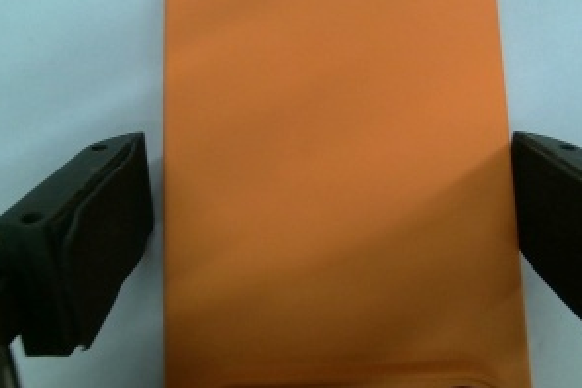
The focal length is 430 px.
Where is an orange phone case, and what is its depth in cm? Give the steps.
Pixel: (343, 283)
Endpoints: (165, 154), (508, 154)
Apparent span = 508 - 165 = 343 px
Actual span ~ 6.8 cm
Depth = focal length * actual span / apparent span = 430 * 6.8 / 343 = 8.5 cm
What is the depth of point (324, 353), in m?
0.080
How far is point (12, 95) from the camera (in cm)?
10.2
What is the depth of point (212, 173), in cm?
8.3
